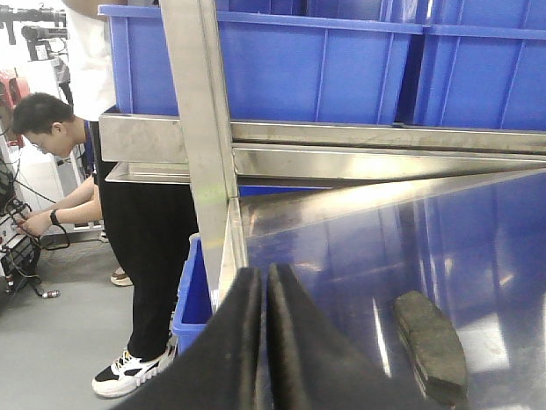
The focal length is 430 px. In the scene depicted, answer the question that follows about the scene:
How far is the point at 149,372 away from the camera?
130.9 centimetres

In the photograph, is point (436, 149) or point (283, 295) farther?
point (436, 149)

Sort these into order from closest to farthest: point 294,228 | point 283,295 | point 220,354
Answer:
point 220,354
point 283,295
point 294,228

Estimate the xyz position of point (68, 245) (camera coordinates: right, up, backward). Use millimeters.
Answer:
(-999, -199, -2161)

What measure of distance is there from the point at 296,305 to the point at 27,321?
1.856 meters

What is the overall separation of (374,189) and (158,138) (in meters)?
0.325

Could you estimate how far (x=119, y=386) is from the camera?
123.7cm

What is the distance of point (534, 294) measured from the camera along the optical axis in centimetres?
38.7

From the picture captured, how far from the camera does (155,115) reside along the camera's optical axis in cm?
66.7

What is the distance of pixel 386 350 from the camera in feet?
1.128

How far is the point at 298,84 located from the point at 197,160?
203 mm

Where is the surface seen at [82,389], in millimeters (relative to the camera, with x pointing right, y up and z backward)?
(-562, -542, -1329)

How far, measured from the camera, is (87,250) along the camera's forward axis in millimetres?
2118

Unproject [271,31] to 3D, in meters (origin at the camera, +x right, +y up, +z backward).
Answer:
(-0.003, 0.256, -0.644)

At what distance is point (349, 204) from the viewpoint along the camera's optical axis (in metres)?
0.594

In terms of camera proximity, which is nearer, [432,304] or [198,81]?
[432,304]

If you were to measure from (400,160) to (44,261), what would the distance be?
189.1 centimetres

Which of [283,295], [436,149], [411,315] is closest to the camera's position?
[283,295]

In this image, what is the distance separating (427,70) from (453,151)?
13.7 cm

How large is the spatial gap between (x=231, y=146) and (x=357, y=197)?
0.190 metres

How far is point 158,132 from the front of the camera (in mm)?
654

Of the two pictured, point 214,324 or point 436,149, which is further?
point 436,149

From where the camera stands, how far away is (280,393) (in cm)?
9.3
